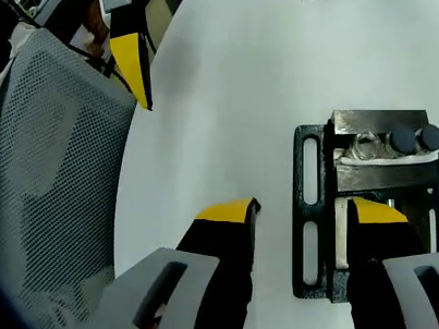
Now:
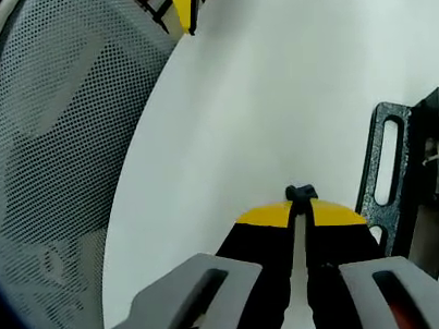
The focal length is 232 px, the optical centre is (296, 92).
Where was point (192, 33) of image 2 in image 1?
[150, 109]
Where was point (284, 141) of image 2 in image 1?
[231, 167]
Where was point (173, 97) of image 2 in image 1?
[144, 146]
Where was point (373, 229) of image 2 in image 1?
[307, 223]
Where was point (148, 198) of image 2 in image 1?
[141, 228]
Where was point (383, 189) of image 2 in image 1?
[311, 191]
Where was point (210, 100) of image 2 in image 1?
[172, 144]
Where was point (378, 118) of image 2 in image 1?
[299, 138]
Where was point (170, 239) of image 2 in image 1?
hidden
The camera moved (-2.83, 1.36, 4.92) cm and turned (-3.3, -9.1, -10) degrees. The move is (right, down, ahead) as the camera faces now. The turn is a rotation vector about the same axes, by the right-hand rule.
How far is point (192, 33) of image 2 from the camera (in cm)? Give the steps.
Match in image 1: (150, 109)
Lens distortion: too large to triangulate
Depth ≈ 9.5 cm
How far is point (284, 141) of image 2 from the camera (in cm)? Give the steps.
Match in image 1: (231, 167)
Lens distortion: too large to triangulate
Depth ≈ 15.1 cm
